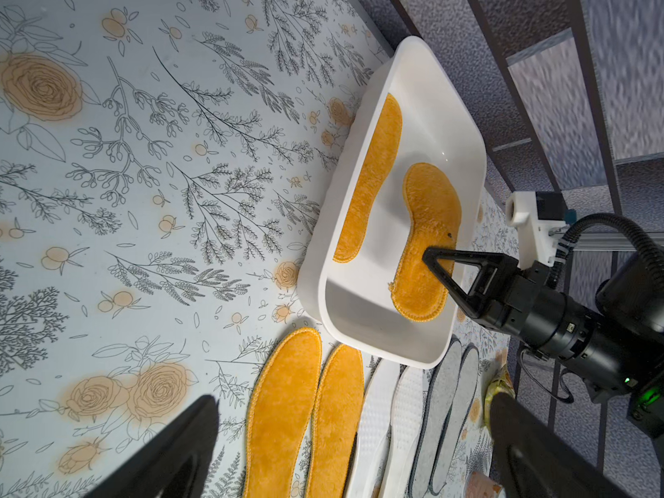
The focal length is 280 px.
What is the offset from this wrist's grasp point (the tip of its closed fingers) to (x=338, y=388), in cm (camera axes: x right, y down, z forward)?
(0.3, 11.2, 25.3)

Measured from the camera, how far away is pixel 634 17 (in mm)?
302

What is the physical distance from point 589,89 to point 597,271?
0.50m

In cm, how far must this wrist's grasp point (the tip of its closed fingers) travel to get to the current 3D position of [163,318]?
20.6

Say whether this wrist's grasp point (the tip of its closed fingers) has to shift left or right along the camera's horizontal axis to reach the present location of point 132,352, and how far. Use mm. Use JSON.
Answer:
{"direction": "left", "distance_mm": 161}

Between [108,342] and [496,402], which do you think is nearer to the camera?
[496,402]

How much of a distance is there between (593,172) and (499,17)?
1.222 feet

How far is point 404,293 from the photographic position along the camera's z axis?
315 mm

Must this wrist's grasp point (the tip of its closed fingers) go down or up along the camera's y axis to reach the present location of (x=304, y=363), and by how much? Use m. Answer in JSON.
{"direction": "down", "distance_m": 0.070}

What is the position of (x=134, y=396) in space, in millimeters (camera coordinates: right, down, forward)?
(-154, 108, 231)

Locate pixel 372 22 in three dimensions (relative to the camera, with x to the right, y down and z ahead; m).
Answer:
(0.059, -0.303, 0.394)

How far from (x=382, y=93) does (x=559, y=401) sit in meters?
0.79

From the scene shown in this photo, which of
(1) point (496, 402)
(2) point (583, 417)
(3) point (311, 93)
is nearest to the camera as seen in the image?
(1) point (496, 402)

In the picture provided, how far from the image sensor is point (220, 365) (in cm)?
27.0

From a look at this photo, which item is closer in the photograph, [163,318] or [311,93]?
[163,318]

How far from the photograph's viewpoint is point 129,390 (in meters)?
0.23

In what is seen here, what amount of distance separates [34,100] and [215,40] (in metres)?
0.14

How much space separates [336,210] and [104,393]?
0.23m

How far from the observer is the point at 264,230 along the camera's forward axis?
0.963 feet

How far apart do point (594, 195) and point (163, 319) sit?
80.3 centimetres

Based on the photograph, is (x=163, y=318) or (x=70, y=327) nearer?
(x=70, y=327)

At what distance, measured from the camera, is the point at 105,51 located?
21.7 centimetres

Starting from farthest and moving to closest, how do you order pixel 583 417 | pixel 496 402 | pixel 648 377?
pixel 583 417 → pixel 648 377 → pixel 496 402

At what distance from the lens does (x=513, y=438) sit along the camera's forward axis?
0.07m

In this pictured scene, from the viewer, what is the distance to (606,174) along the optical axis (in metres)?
0.51

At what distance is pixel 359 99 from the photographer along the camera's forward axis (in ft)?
1.21

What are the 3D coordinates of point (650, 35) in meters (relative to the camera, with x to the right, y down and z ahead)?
(0.387, -0.243, 0.312)
